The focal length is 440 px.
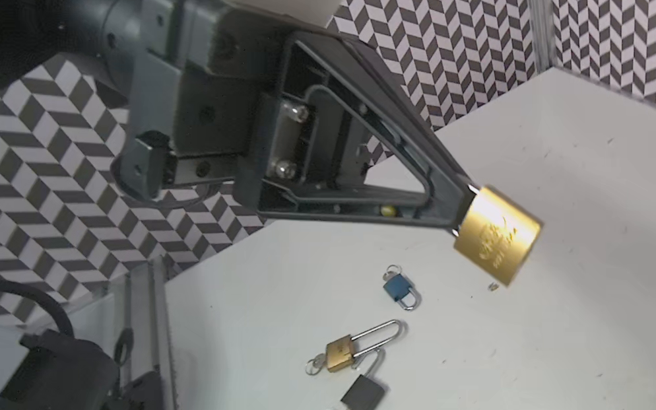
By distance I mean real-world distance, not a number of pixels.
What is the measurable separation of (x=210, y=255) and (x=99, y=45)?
0.521m

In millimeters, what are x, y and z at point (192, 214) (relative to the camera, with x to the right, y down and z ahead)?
(-181, 16, 755)

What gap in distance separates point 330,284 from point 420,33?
16.34 inches

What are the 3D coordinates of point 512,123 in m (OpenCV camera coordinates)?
(0.293, -0.124, 0.662)

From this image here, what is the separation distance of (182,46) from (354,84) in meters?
0.050

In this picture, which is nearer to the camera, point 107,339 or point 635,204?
point 635,204

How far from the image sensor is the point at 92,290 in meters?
0.761

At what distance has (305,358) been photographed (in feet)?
1.651

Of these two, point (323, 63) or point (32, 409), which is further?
point (32, 409)

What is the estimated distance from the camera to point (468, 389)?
1.273 feet

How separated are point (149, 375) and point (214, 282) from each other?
0.128 m

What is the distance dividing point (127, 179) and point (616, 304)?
1.312ft

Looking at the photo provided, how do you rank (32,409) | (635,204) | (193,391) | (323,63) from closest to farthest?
(323,63), (32,409), (635,204), (193,391)

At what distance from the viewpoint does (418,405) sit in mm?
402

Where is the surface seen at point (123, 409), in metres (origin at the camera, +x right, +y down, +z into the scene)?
(-0.188, 0.191, 0.539)

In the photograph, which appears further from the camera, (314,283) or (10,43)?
(314,283)

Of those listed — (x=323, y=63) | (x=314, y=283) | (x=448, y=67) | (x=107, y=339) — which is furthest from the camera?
(x=448, y=67)

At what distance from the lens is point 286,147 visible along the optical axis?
0.178 meters

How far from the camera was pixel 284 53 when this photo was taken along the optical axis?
164mm

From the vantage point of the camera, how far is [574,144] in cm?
56.1

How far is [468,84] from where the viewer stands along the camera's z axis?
31.08 inches

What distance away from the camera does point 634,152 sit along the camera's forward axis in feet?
1.633

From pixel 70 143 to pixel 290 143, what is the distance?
572 millimetres
